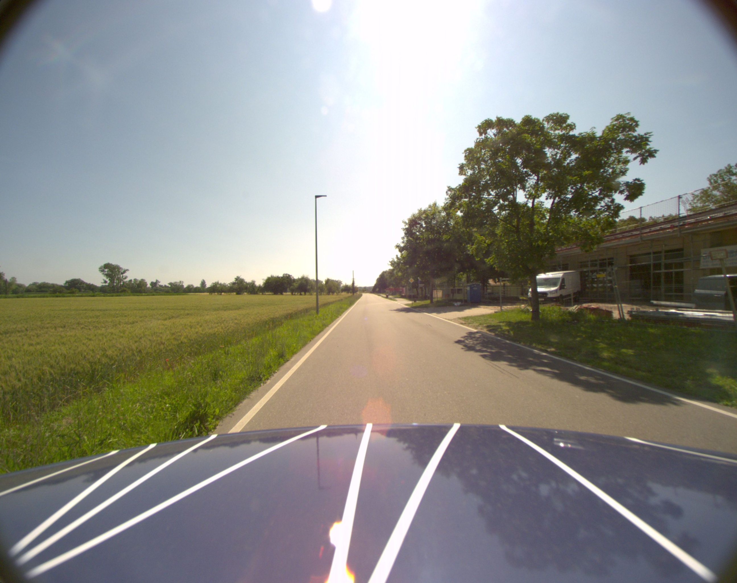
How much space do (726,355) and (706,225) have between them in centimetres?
1392

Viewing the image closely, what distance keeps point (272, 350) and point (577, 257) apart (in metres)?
28.8

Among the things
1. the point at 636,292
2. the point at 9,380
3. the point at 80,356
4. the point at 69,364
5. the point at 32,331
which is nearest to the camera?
the point at 9,380

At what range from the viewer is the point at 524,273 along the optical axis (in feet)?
34.6

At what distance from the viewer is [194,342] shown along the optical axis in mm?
6854

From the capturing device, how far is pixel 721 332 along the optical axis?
6.31 m

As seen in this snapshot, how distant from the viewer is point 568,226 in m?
9.45

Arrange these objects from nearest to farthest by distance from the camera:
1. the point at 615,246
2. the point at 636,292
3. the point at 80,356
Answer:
1. the point at 80,356
2. the point at 615,246
3. the point at 636,292

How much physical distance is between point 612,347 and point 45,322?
22353 millimetres

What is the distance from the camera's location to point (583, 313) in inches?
388

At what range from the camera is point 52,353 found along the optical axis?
5.65m

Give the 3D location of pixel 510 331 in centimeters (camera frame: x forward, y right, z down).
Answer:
(1023, 557, 147)

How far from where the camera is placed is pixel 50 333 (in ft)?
28.8

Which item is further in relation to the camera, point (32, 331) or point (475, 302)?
point (475, 302)

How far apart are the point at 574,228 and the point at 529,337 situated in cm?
515

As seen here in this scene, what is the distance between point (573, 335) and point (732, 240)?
1593 cm

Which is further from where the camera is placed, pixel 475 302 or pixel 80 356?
pixel 475 302

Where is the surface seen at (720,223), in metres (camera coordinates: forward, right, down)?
(12.86, 17.39, -3.49)

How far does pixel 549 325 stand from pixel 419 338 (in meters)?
5.26

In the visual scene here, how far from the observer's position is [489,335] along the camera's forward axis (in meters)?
10.3

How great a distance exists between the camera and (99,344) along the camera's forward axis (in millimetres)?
6469

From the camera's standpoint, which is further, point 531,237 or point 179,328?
point 531,237

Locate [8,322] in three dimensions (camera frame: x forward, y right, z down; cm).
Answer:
(1222, -1707, 133)
